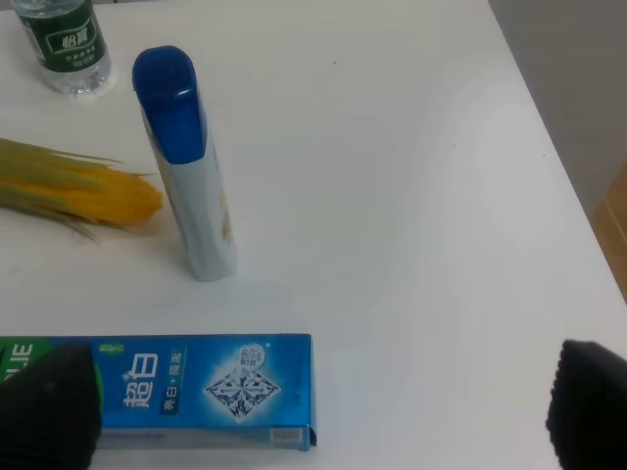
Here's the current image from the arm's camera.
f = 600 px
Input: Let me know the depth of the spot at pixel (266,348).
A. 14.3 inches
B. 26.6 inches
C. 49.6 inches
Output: A.
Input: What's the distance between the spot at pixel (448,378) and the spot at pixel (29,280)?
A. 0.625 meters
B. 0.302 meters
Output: B.
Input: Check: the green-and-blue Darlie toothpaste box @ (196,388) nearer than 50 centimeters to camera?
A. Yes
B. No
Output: A.
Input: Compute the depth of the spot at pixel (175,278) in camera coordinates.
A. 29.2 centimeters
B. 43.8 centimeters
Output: B.
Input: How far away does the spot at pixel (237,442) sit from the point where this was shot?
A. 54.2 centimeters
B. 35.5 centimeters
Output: B.
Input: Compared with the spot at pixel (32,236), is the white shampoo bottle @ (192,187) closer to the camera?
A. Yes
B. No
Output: A.
